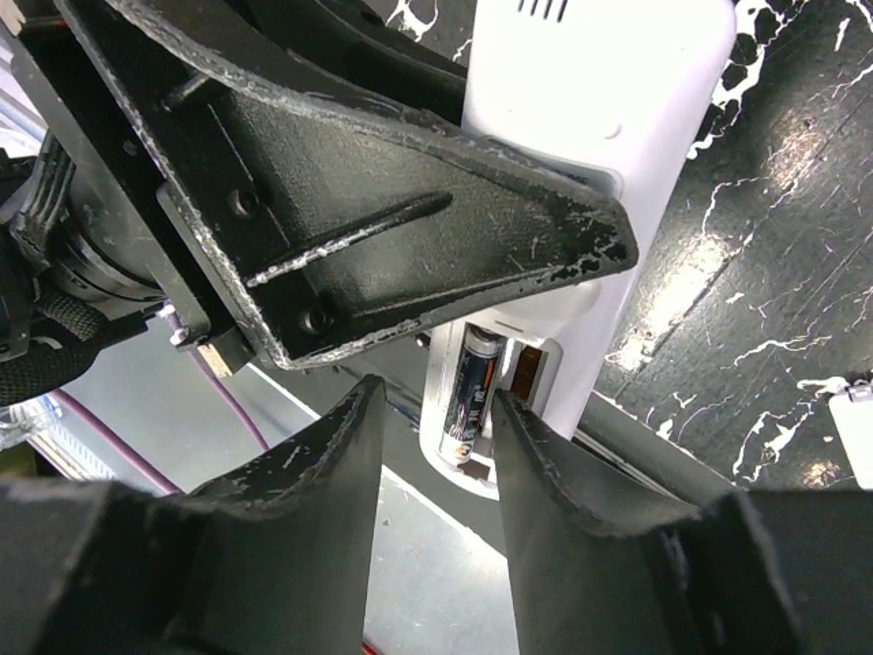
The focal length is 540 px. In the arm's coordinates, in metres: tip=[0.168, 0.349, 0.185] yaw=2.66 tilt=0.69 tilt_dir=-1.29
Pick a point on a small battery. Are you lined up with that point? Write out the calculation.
Small battery: at (483, 347)
Going straight down, the gripper lands at: (437, 401)
Offset right in the picture ≈ 0.016 m
Offset up in the picture ≈ 0.021 m
Picture right, in the arm's axes = (cos(yaw), sin(yaw)) = (cos(2.66), sin(2.66)) = (-0.886, 0.463)
Picture up, in the arm's axes = (-sin(yaw), cos(yaw)) = (-0.463, -0.886)
Move = offset right × picture right + offset up × picture up = 0.016 × (-0.886, 0.463) + 0.021 × (-0.463, -0.886) = (-0.024, -0.011) m
Goal = tip + move = (0.168, 0.349) + (-0.024, -0.011) = (0.144, 0.338) m
Distance to move = √((-0.024)² + (-0.011)²) = 0.026 m
Lined up (within 0.02 m)? 0.026 ≥ 0.02, so no
